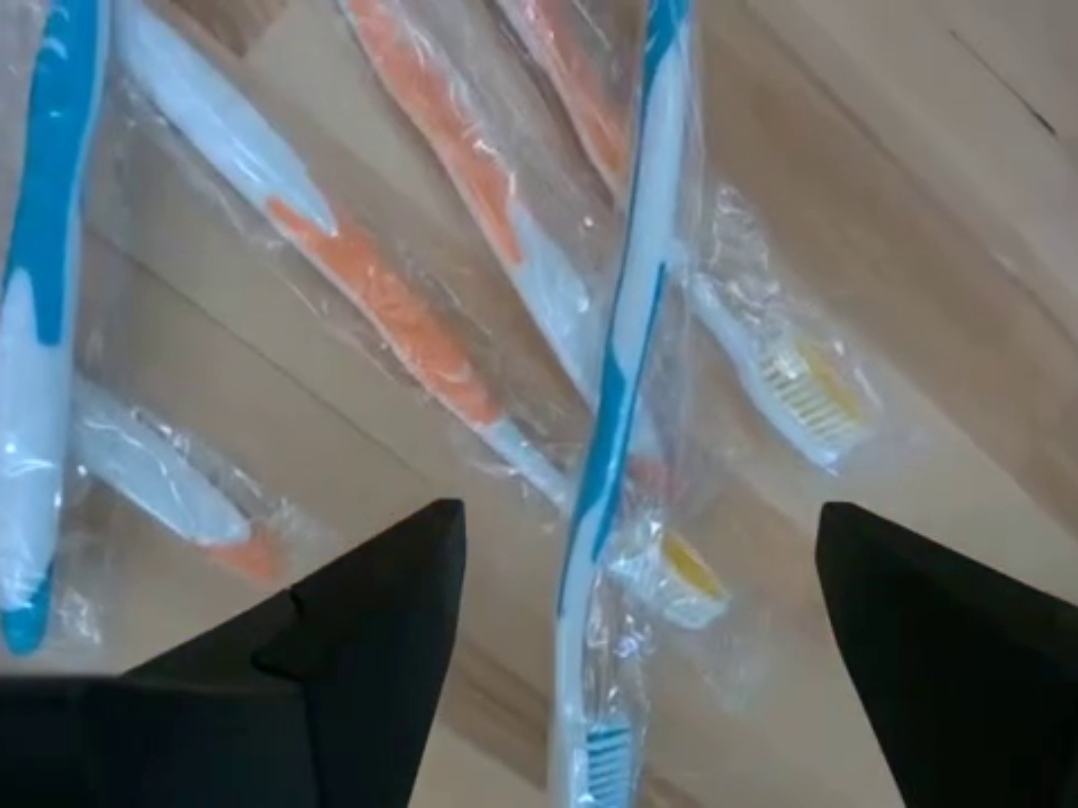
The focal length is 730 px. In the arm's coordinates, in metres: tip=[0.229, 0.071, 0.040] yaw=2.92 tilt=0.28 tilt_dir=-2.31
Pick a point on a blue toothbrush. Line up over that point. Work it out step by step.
Blue toothbrush: pixel (617, 404)
Where the gripper would land: (604, 480)
Error right in the image ≈ 0.003 m
Error up in the image ≈ 0.015 m
Image right, in the arm's axes = (cos(yaw), sin(yaw)) = (cos(2.92), sin(2.92)) = (-0.976, 0.220)
Image up, in the arm's axes = (-sin(yaw), cos(yaw)) = (-0.220, -0.976)
Move = error right * image right + error up * image up = 0.003 * (-0.976, 0.220) + 0.015 * (-0.220, -0.976) = (-0.006, -0.014) m
Target = tip + move = (0.229, 0.071) + (-0.006, -0.014) = (0.223, 0.057) m
Distance to move = sqrt((-0.006)^2 + (-0.014)^2) = 0.015 m
Lined up to begin with (within 0.02 m)? 0.015 < 0.02, so yes
